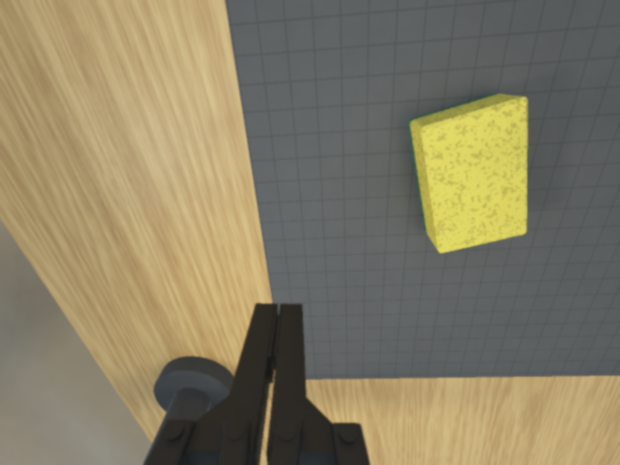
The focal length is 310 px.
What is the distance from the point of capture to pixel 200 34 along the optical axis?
0.671 ft

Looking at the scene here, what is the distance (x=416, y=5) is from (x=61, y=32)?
232mm

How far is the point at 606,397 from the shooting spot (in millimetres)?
353

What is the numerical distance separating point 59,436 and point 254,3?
0.572 meters

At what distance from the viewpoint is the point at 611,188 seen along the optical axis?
0.240 metres

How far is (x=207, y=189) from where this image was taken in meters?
0.254

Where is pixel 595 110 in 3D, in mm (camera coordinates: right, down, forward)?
(198, -84, 215)

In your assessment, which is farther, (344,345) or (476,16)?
(344,345)

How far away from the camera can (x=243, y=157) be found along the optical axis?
0.241m

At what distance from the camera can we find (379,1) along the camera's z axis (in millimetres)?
191

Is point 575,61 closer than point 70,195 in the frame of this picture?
Yes

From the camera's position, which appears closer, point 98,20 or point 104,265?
point 98,20

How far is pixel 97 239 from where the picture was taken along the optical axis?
28.1 cm

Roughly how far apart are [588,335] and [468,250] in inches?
6.68

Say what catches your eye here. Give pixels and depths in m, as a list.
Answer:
- sponge (472,170): 0.200 m

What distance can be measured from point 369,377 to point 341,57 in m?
0.317

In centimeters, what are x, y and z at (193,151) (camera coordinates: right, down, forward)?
(-9.1, -6.3, 24.0)

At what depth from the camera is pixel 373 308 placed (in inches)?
11.93
